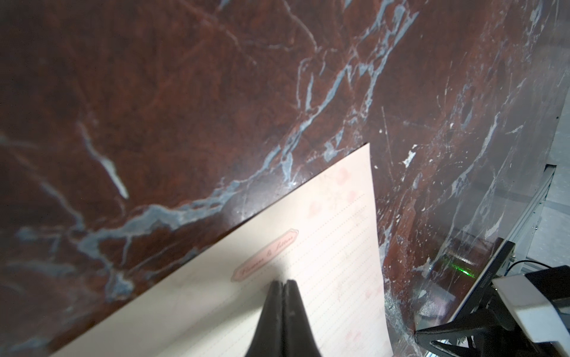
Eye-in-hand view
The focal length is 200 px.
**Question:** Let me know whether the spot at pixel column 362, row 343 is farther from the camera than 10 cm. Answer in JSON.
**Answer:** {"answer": true}

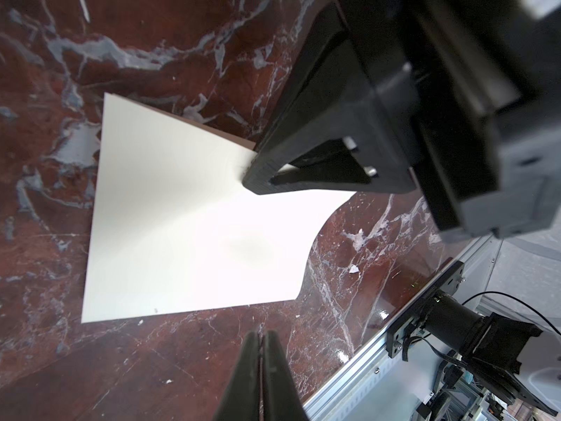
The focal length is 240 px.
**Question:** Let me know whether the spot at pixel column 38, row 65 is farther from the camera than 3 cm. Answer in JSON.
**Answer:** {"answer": true}

